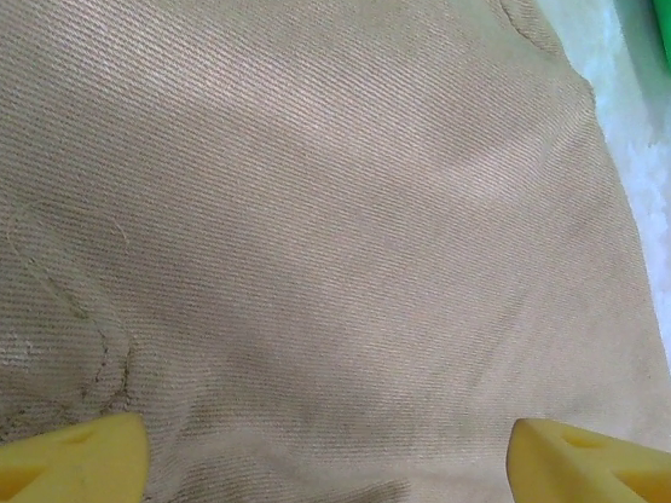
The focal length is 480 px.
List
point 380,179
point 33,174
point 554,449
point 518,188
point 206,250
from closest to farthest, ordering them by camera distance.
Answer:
point 554,449 → point 33,174 → point 206,250 → point 380,179 → point 518,188

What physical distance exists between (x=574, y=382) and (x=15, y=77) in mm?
252

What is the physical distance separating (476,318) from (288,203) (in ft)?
0.311

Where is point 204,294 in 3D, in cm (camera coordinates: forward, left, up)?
(12.2, 3.4, -1.1)

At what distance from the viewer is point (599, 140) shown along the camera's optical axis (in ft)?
0.742

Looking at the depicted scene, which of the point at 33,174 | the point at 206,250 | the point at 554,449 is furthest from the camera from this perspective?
the point at 206,250

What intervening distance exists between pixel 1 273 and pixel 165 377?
0.142ft

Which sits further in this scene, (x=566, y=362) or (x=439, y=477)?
(x=566, y=362)

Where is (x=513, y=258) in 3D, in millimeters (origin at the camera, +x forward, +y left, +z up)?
(198, -73, -3)

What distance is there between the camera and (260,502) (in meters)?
0.136

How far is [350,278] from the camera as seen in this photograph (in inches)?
5.86

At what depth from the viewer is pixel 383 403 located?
16.1 centimetres

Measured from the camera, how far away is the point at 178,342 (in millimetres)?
119

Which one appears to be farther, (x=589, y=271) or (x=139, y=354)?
(x=589, y=271)

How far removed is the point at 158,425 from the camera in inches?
4.60

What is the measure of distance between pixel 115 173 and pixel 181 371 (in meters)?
0.051

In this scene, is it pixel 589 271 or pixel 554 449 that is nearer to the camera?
pixel 554 449

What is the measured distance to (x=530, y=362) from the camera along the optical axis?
211 millimetres

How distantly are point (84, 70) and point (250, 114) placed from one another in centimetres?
4.0

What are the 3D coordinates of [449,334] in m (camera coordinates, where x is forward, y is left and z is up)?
(0.178, -0.042, -0.031)

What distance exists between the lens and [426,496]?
0.177 metres

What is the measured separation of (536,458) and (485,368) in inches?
4.42

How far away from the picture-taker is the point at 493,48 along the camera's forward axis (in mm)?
181
